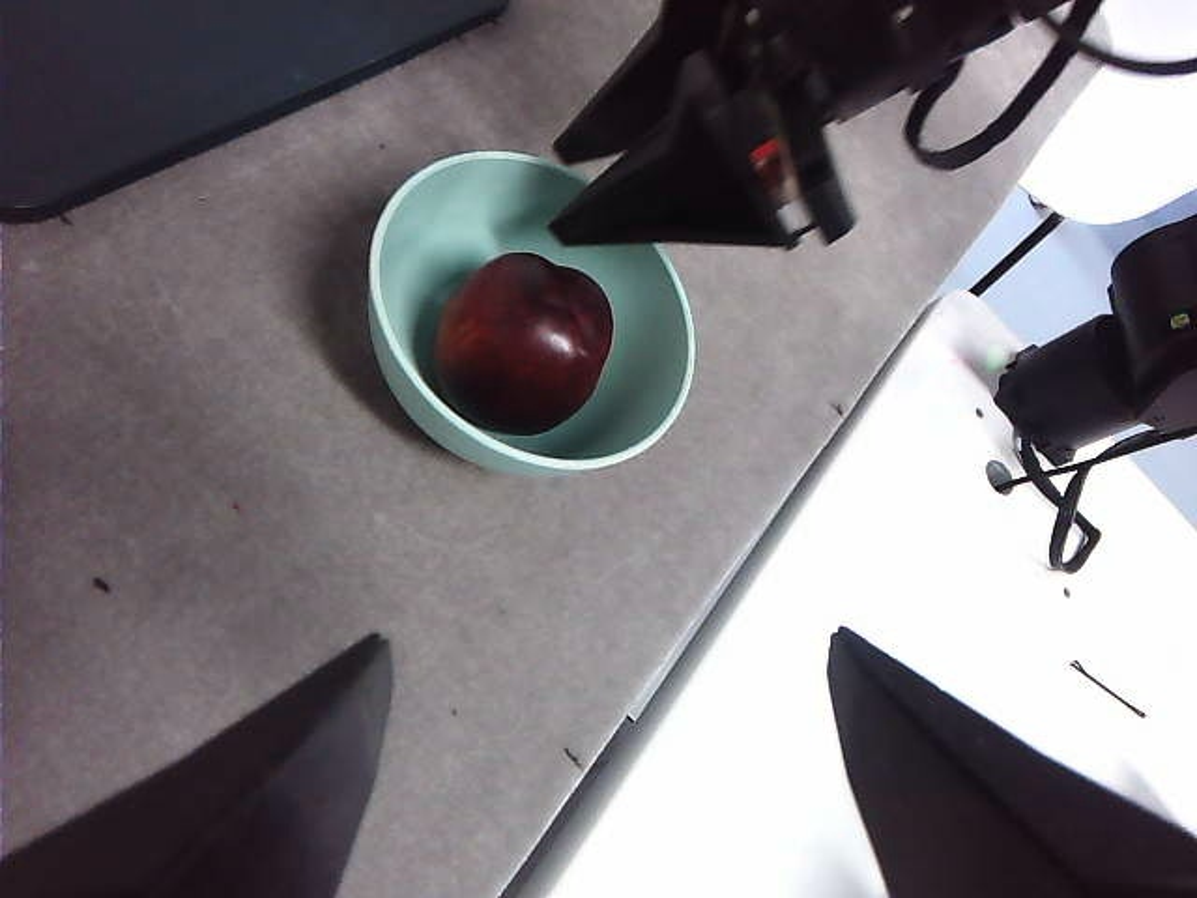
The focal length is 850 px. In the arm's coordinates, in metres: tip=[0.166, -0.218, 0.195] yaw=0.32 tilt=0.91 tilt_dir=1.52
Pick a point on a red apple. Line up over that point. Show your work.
Red apple: at (526, 328)
Where the gripper would land: (377, 779)
Offset right in the picture ≈ 0.019 m
Offset up in the picture ≈ 0.135 m
Picture right, in the arm's axes = (cos(yaw), sin(yaw)) = (cos(0.32), sin(0.32)) = (0.949, 0.315)
Picture up, in the arm's axes = (-sin(yaw), cos(yaw)) = (-0.315, 0.949)
Move = offset right × picture right + offset up × picture up = 0.019 × (0.949, 0.315) + 0.135 × (-0.315, 0.949) = (-0.024, 0.134) m
New position = tip + move = (0.166, -0.218) + (-0.024, 0.134) = (0.142, -0.084) m
Distance to move = √((-0.024)² + 0.134²) = 0.136 m
Already lined up (within 0.02 m)? 0.136 ≥ 0.02, so no
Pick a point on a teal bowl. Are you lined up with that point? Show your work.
Teal bowl: at (475, 206)
Where the gripper would land: (377, 779)
Offset right in the picture ≈ 0.003 m
Offset up in the picture ≈ 0.195 m
Picture right, in the arm's axes = (cos(yaw), sin(yaw)) = (cos(0.32), sin(0.32)) = (0.949, 0.315)
Picture up, in the arm's axes = (-sin(yaw), cos(yaw)) = (-0.315, 0.949)
Move = offset right × picture right + offset up × picture up = 0.003 × (0.949, 0.315) + 0.195 × (-0.315, 0.949) = (-0.059, 0.186) m
New position = tip + move = (0.166, -0.218) + (-0.059, 0.186) = (0.107, -0.032) m
Distance to move = √((-0.059)² + 0.186²) = 0.195 m
Lined up (within 0.02 m)? 0.195 ≥ 0.02, so no
